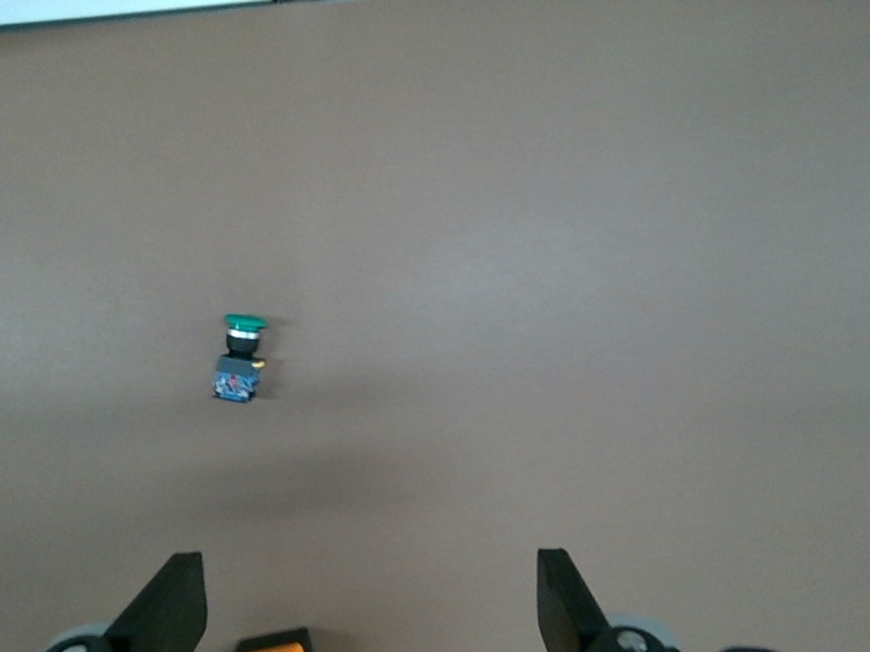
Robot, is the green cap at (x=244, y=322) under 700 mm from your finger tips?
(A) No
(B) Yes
B

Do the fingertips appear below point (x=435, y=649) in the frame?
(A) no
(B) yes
A

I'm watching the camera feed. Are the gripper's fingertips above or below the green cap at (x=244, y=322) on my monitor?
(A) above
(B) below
B

